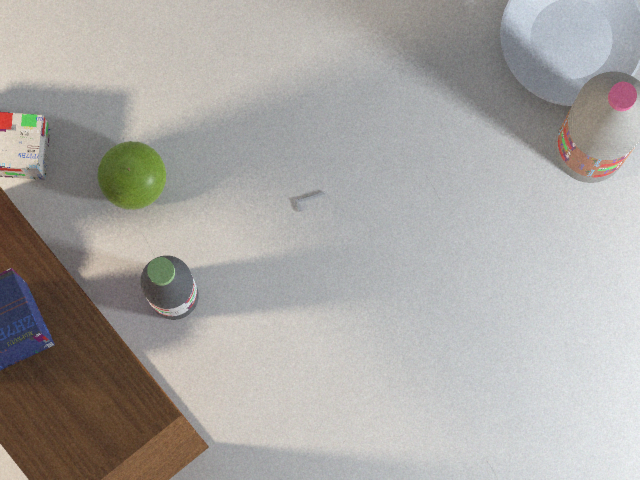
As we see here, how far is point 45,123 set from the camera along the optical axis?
2.747 m

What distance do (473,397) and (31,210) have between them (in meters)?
0.586

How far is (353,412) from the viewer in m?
2.744

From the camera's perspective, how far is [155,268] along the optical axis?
253.7 cm

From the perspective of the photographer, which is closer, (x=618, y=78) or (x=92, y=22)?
(x=618, y=78)

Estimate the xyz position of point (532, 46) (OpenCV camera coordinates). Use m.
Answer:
(0.263, -0.239, 2.806)

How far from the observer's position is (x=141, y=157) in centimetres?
271.7

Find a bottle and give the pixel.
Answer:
(600, 128)

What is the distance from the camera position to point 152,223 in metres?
2.778

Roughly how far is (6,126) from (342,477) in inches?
22.97

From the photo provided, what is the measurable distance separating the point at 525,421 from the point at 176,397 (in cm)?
42.3

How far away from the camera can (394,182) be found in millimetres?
2785

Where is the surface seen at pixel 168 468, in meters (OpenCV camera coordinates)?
(-0.173, 0.261, 2.595)

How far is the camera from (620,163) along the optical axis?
2.695 metres

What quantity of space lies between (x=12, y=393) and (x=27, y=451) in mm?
58

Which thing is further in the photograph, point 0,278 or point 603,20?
point 603,20

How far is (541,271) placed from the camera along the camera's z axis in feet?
9.085

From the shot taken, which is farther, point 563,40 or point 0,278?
point 563,40
